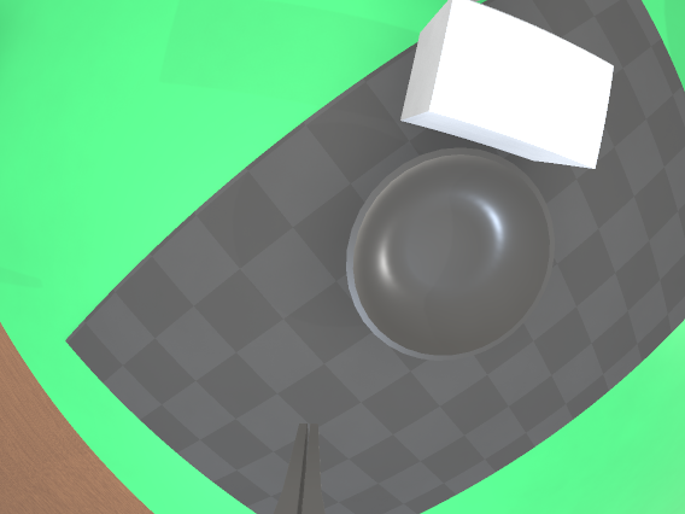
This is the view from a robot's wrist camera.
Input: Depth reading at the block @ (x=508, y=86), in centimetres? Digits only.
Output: 12.0
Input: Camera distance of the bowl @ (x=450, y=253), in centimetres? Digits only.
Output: 19.1
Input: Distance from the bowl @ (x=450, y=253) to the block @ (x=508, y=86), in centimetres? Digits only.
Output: 9.3
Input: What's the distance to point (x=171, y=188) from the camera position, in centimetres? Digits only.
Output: 18.2
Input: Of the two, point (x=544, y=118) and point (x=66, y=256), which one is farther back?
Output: point (x=66, y=256)
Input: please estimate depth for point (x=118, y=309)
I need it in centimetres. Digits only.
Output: 19.8
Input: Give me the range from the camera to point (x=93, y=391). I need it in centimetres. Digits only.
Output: 21.6
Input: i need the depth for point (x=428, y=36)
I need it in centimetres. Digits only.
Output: 14.2
